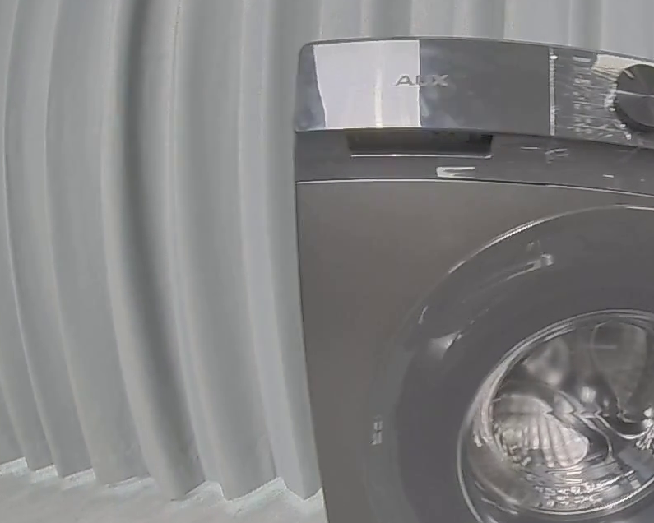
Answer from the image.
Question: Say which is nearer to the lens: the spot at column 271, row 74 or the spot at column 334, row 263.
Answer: the spot at column 334, row 263

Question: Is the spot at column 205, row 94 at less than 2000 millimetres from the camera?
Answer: yes

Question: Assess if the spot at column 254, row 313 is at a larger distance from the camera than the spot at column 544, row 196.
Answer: yes

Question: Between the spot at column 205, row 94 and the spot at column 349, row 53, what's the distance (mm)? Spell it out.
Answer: seven hundred seven millimetres

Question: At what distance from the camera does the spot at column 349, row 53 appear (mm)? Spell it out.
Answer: three hundred sixty-six millimetres

